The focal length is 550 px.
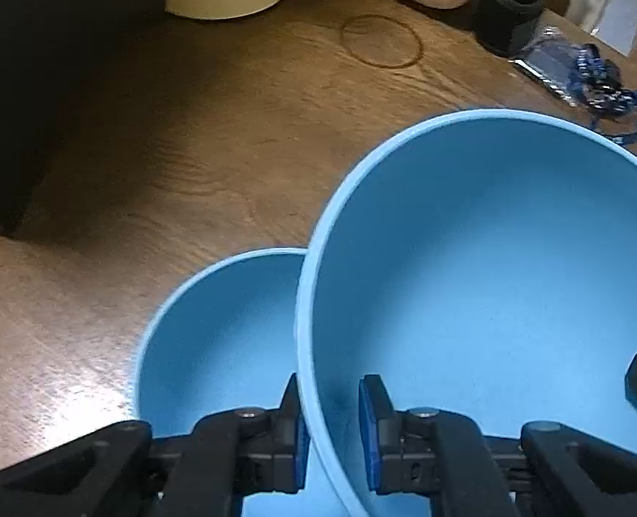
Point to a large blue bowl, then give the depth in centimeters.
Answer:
(526,277), 19.2 centimeters

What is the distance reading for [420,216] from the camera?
0.18 m

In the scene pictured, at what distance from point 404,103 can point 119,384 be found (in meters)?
0.31

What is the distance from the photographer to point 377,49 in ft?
1.57

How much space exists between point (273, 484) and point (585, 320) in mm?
141

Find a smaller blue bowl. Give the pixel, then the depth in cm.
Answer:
(214,337), 28.6 cm

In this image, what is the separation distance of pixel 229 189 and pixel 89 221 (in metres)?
0.10

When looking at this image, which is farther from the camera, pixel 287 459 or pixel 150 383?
pixel 150 383

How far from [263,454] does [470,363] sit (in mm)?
108

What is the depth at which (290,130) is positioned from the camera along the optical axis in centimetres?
41.9

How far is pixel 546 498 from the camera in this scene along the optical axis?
78mm

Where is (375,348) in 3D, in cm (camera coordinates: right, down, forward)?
(1.8, 2.9, 17.4)

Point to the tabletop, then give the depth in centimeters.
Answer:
[46,277], 33.7 centimeters

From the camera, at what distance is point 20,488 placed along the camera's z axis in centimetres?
7.1

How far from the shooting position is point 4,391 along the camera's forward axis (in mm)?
298

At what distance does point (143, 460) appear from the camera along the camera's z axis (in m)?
0.09

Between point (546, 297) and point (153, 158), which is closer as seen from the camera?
point (546, 297)

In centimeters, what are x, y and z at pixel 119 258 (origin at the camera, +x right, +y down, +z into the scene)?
(-13.2, 0.0, 35.1)

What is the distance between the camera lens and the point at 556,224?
0.19 meters
